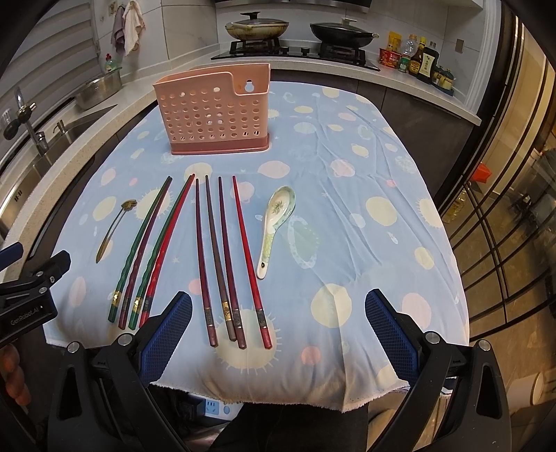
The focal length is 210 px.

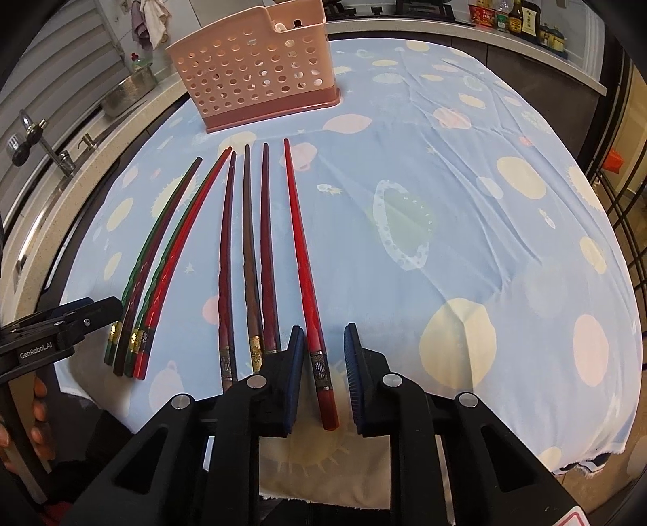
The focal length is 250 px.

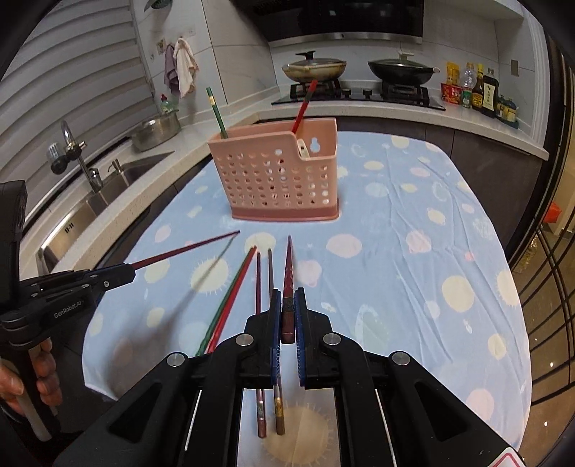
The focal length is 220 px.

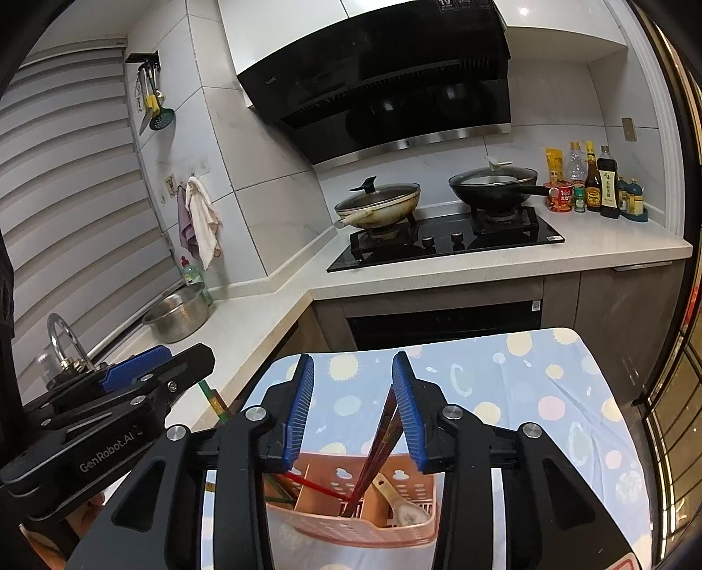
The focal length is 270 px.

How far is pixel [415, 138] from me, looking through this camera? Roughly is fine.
Close to 942mm.
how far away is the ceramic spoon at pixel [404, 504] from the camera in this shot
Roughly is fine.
That's 225mm.
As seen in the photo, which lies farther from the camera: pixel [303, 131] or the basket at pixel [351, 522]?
Looks like pixel [303, 131].
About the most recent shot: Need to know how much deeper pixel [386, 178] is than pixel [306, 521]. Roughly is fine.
It's 948mm deeper.
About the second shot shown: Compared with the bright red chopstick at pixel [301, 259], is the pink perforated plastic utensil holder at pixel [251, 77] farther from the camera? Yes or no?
Yes.
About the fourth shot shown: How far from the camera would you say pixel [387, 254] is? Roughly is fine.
866mm.
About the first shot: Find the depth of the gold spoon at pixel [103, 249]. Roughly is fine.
234mm from the camera.
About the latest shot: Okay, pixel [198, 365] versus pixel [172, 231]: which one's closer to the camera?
It looks like pixel [198, 365] is nearer.
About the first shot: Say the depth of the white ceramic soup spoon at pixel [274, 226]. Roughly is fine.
I'd say 260mm.
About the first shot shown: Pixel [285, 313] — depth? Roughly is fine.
About 203mm.
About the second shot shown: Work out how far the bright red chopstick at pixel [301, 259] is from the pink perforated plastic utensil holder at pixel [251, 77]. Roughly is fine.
It comes to 229mm.
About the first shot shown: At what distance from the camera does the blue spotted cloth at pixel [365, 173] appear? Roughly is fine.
The depth is 327mm.
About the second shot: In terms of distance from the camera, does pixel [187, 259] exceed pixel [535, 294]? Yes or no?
Yes.
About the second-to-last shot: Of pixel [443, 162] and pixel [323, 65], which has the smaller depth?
Going with pixel [443, 162].
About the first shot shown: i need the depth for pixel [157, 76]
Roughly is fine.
Pixel [157, 76] sits about 619mm away.
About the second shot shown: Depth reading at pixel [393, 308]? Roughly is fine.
Looks like 126mm.
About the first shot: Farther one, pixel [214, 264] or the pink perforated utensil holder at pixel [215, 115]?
The pink perforated utensil holder at pixel [215, 115] is the more distant one.
